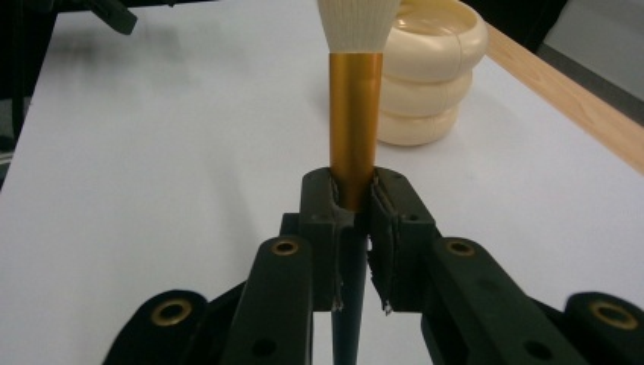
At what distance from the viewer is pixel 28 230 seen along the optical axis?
9.11 inches

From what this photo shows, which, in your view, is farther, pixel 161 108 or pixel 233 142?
pixel 161 108

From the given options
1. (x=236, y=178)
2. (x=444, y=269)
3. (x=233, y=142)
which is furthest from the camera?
(x=233, y=142)

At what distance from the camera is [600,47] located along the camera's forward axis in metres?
1.475

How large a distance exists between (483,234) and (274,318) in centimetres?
22.7

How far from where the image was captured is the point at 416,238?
0.073 meters

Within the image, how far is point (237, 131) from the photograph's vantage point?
0.996 ft

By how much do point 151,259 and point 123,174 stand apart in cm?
8.8

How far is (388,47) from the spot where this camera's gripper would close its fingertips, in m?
0.159

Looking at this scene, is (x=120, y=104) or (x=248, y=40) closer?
(x=120, y=104)

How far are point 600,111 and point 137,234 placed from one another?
1.599 ft

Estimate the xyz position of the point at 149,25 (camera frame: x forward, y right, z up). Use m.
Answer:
(0.425, -0.223, 0.203)

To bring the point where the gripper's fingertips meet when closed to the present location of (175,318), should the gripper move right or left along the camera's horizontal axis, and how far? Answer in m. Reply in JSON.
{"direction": "left", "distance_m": 0.034}

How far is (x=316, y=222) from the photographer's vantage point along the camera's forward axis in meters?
0.073

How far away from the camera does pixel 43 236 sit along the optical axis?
229 millimetres

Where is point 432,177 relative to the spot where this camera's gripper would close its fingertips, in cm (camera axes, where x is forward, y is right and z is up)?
(16.2, 8.3, 1.1)

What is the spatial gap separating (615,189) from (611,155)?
4.4cm

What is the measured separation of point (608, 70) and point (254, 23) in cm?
176.6

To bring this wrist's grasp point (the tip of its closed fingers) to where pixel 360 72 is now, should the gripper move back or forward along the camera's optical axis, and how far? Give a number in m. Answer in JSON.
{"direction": "back", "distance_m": 0.033}

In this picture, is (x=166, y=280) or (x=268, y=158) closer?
(x=166, y=280)

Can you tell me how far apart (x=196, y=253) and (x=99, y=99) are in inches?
8.46

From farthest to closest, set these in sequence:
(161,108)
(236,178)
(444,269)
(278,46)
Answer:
(278,46) > (161,108) > (236,178) > (444,269)

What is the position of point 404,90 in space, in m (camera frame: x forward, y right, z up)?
(0.248, 0.063, 0.069)

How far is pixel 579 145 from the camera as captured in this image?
12.03 inches

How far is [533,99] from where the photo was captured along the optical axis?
349 millimetres

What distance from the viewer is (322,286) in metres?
0.074

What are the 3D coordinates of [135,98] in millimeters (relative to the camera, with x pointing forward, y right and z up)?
(331, -187, 85)
